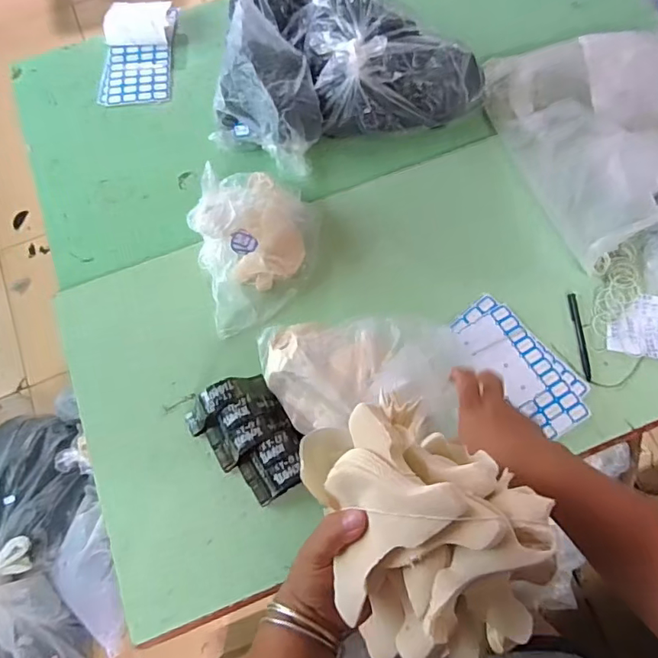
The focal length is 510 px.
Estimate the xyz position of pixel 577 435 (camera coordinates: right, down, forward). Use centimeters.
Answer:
(34.8, 14.9, 71.5)

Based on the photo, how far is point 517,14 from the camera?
1118mm

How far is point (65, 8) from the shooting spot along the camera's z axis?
79.13 inches

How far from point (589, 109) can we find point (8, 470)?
1.47 meters

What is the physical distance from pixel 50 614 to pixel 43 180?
979 mm

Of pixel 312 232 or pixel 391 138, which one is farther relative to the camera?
pixel 391 138

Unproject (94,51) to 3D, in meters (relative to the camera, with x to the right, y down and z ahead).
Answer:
(-0.448, -0.530, 0.975)

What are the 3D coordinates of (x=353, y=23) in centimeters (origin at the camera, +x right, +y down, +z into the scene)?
(3.5, -45.1, 75.3)

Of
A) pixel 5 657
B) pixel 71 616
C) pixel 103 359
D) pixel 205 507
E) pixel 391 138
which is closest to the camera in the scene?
pixel 205 507

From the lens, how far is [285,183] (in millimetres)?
862

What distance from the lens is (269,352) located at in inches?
27.38

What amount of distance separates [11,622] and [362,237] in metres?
1.08

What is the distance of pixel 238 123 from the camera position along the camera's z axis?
845mm

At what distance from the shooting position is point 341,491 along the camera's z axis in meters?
0.36

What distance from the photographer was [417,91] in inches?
31.01

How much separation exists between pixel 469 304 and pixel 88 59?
84.5 cm

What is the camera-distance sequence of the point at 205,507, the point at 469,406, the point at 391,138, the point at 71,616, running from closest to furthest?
the point at 469,406 < the point at 205,507 < the point at 391,138 < the point at 71,616

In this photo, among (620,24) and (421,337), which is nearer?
(421,337)

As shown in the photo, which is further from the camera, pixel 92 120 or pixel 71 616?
pixel 71 616

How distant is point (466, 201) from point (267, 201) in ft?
1.08

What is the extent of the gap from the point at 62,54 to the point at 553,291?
0.99 m

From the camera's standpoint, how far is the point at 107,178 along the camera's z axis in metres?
0.88

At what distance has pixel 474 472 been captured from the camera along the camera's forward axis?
0.35m
